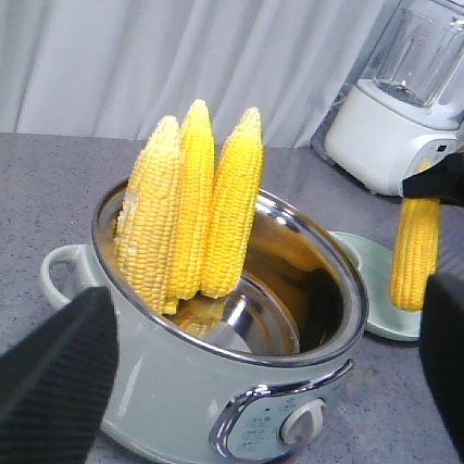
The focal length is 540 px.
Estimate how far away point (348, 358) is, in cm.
40.9
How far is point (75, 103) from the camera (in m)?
0.749
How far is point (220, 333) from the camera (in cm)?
49.7
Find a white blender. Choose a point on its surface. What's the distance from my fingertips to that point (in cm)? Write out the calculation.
Where the fingertips would meet: pixel (268, 316), depth ≈ 12.0 cm
White blender: pixel (399, 118), depth ≈ 97.3 cm
Forward = object depth - fingertip depth = 97.3 - 12.0 = 85.3 cm
Right of the fingertips ≈ 23.9 cm
Down from the fingertips ≈ -14.5 cm
Straight-line distance = √(forward² + right² + down²) = √(85.3² + 23.9² + (-14.5)²) = 89.8 cm
